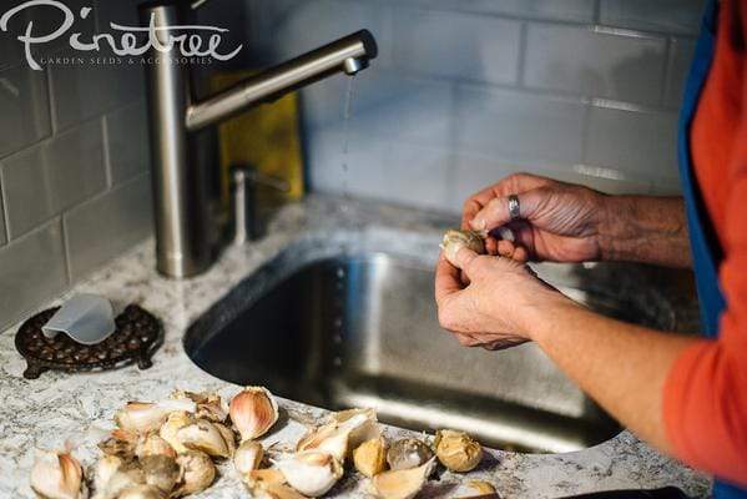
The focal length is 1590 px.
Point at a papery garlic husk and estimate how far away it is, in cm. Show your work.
Position in the image: (150, 413)
Opposite edges: (116, 422), (196, 404)
Size in pixels = √((196 - 116)² + (422 - 404)²) = 82 px
Real size ≈ 6.8 cm
Depth = focal length · real size / size in pixels = 1590 · 6.8 / 82 = 131.9 cm
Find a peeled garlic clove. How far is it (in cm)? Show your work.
Position in the image: (205, 439)
Opposite edges: (178, 429), (232, 448)
Size in pixels = √((232 - 178)² + (448 - 429)²) = 57 px
Real size ≈ 4.6 cm
Depth = focal length · real size / size in pixels = 1590 · 4.6 / 57 = 128.3 cm
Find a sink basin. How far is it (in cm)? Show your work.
Position in the image: (408, 351)
Opposite edges: (195, 324), (670, 328)
Size in pixels = √((670 - 195)² + (328 - 324)²) = 475 px
Real size ≈ 51.3 cm
Depth = focal length · real size / size in pixels = 1590 · 51.3 / 475 = 171.7 cm
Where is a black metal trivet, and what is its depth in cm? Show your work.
Position in the image: (92, 356)
Opposite edges: (19, 352), (162, 337)
Size in pixels = √((162 - 19)² + (352 - 337)²) = 144 px
Real size ≈ 13.0 cm
Depth = focal length · real size / size in pixels = 1590 · 13.0 / 144 = 143.5 cm
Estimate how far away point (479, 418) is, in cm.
168.5
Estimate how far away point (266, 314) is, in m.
1.671
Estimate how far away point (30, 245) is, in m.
1.497
